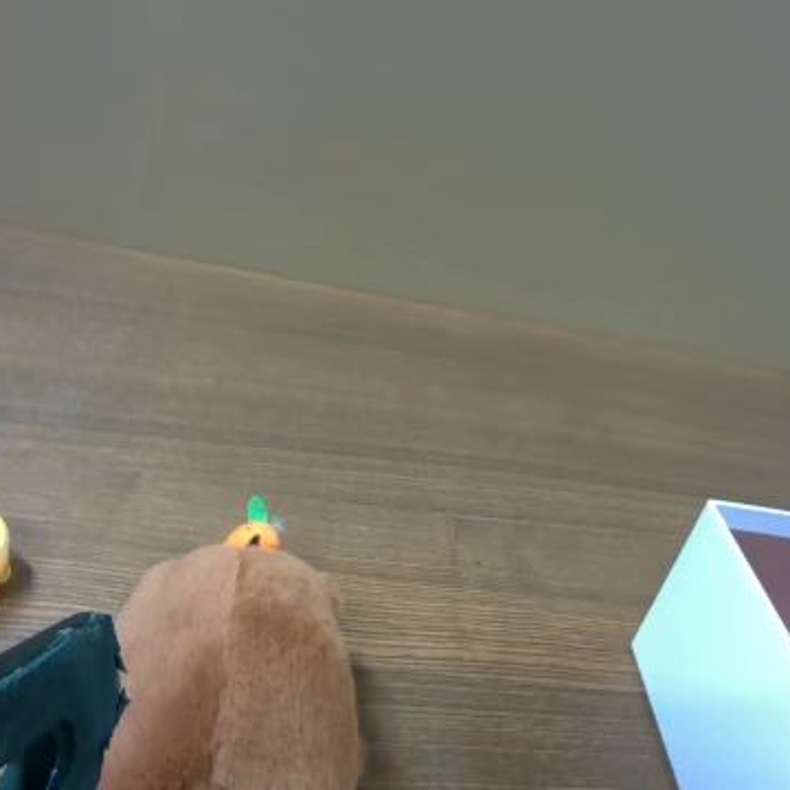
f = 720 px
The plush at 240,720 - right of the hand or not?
No
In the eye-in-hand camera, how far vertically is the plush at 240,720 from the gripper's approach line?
0.082 metres down
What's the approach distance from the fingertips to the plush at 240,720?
0.055 metres
